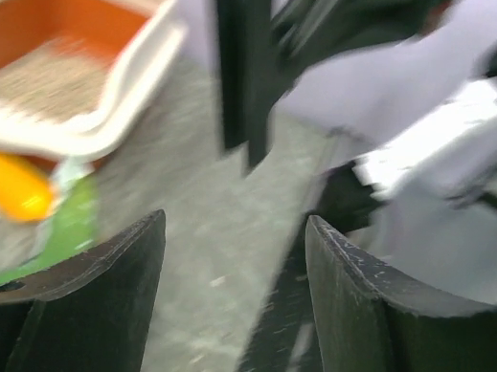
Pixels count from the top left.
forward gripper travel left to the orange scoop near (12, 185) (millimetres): 207
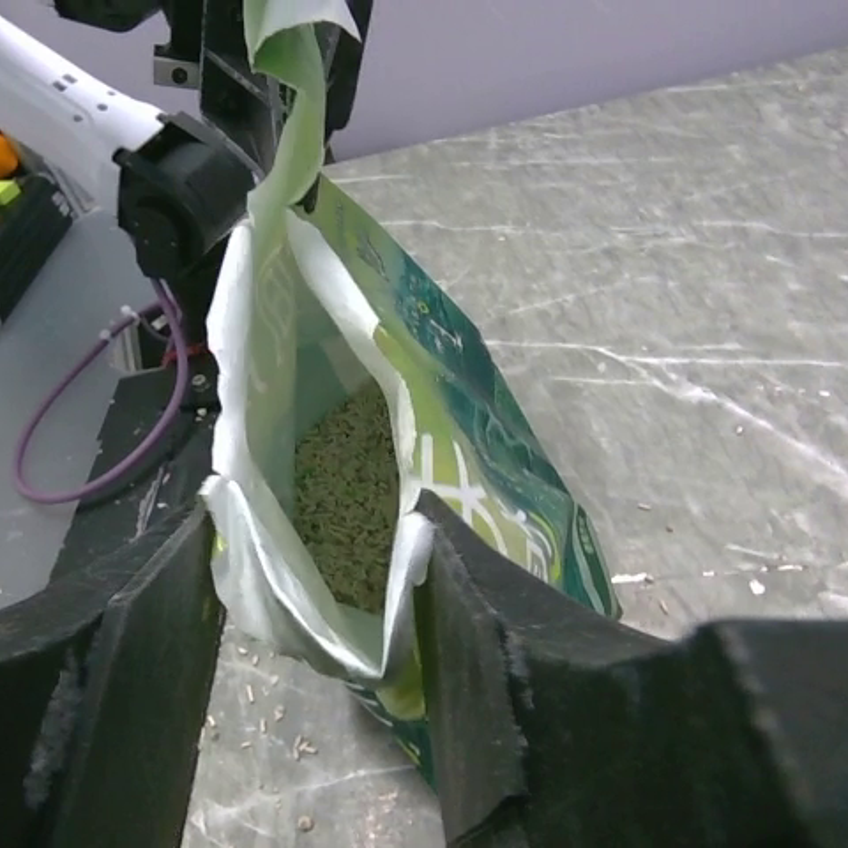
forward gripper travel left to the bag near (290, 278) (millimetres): 53
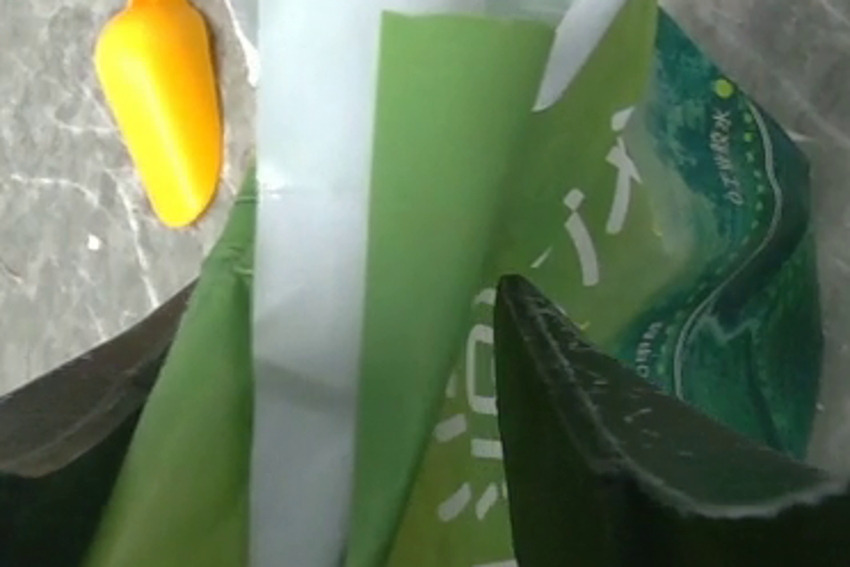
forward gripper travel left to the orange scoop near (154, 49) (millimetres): 256
